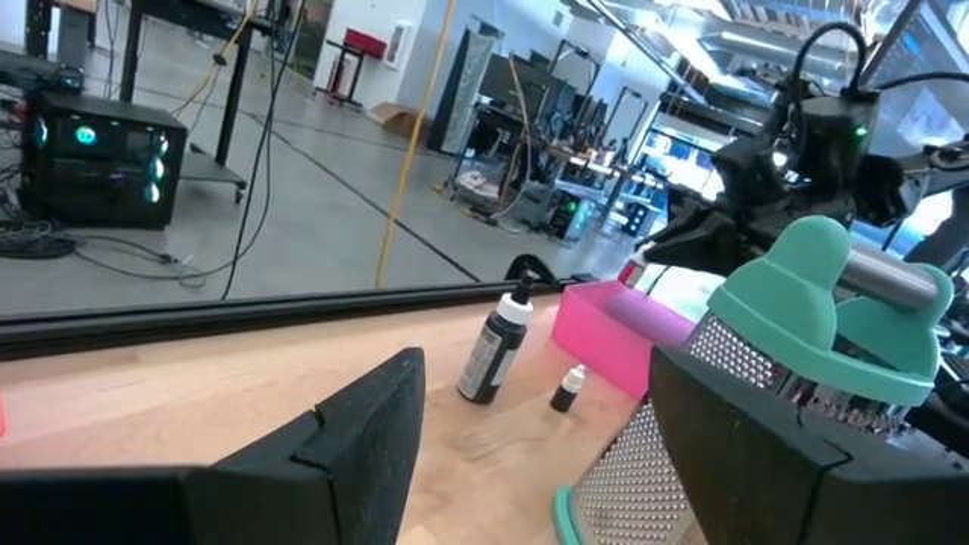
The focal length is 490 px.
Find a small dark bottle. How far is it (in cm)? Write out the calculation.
Pixel: (506, 324)
Edge pixels: (481, 330), (518, 347)
Size in pixels = √((518 − 481)² + (347 − 330)²) = 41 px
Actual size ≈ 3.4 cm
Distance = focal length × actual size / size in pixels = 490 × 3.4 / 41 = 40.6 cm
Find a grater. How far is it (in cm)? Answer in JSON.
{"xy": [842, 356], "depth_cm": 23.4}
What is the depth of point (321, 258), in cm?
251.8
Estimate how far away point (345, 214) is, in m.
3.263
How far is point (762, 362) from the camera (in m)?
0.243
